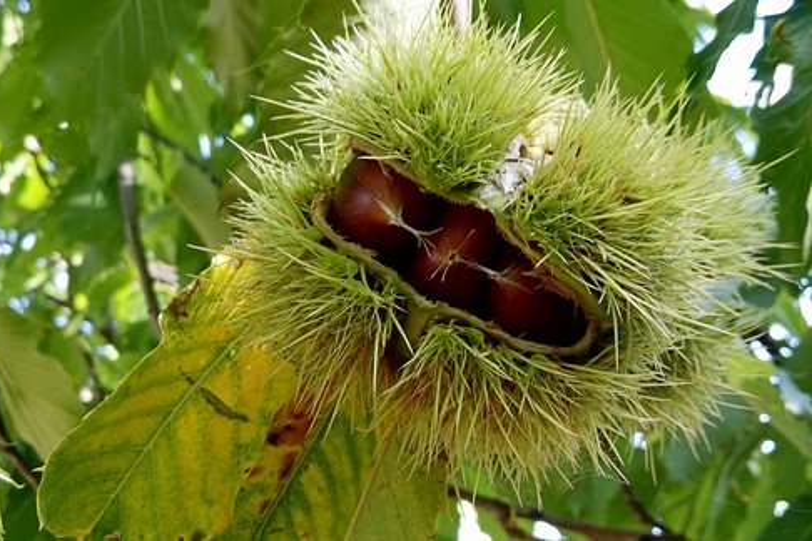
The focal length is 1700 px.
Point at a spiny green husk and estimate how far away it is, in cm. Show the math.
Position in the image: (563, 214)
Edges: (253, 194), (744, 324)
Span in the image = sqrt((744 - 253)^2 + (324 - 194)^2) = 508 px
Real span: about 8.4 cm
Distance = focal length * real span / span in the image = 1700 * 8.4 / 508 = 28.1 cm
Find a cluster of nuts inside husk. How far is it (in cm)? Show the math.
Position in the image: (455, 254)
Edges: (338, 184), (588, 338)
Span in the image = sqrt((588 - 338)^2 + (338 - 184)^2) = 294 px
Real span: about 4.9 cm
Distance = focal length * real span / span in the image = 1700 * 4.9 / 294 = 28.3 cm
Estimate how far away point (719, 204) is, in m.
0.29
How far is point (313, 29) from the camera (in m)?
0.33
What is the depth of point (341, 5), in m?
0.33
